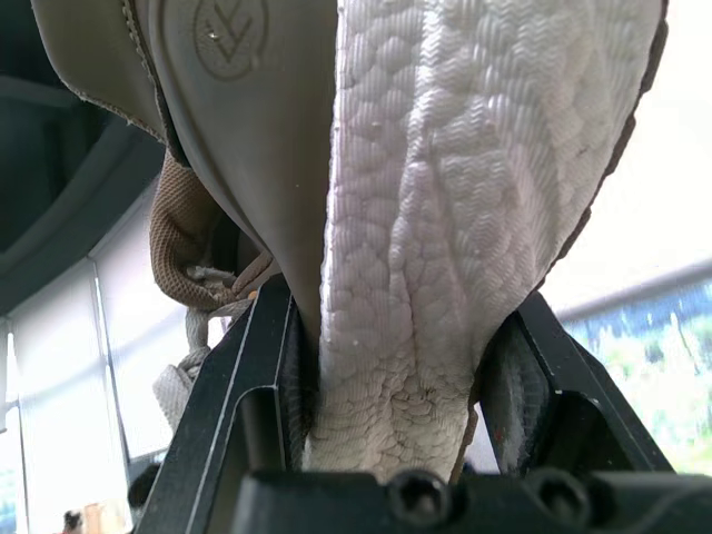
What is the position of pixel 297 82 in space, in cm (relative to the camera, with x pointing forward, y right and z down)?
(6.2, -0.8, -2.6)

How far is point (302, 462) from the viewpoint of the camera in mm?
81

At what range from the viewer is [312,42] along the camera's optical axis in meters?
0.061

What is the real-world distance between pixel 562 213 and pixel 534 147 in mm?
11

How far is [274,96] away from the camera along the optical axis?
63mm

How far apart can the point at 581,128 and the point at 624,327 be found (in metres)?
0.918

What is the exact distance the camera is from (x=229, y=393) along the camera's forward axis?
6.2 cm

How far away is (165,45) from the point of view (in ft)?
0.213

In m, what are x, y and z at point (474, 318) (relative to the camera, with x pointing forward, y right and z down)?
(0.069, 0.019, 0.008)

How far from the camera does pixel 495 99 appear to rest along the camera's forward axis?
0.184 ft

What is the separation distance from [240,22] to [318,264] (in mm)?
37

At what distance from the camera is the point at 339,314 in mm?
65

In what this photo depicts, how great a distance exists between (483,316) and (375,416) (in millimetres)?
28

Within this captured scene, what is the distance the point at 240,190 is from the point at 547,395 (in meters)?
0.056

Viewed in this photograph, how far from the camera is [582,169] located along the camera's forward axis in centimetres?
6.3

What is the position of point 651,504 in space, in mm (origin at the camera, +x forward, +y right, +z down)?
(52, 36, 28)

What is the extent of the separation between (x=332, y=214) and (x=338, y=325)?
0.017 m

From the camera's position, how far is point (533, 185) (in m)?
0.060
